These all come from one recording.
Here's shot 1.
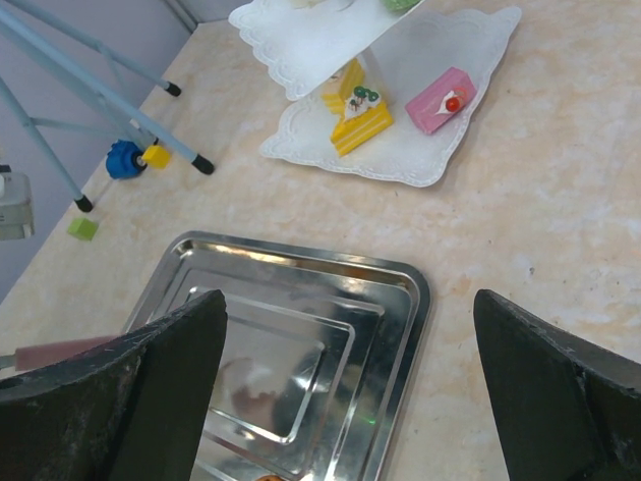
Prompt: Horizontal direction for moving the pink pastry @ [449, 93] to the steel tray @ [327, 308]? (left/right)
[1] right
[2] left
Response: [2]

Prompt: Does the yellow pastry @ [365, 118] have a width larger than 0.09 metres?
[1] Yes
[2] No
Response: [2]

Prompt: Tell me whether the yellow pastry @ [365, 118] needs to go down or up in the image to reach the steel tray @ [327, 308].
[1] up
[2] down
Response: [2]

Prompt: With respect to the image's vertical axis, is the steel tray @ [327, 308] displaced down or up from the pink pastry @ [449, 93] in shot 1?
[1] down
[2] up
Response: [1]

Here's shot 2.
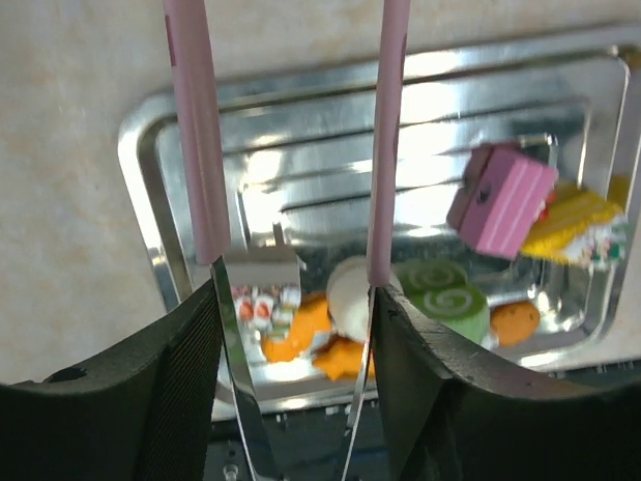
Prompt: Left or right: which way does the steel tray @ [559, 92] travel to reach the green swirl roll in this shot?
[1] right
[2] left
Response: [2]

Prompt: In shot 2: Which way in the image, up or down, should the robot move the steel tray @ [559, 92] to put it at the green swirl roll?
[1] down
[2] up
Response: [1]

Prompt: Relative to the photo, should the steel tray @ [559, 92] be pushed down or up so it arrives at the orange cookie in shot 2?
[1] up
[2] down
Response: [2]

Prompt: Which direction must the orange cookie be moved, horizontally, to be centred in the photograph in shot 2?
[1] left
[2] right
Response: [1]

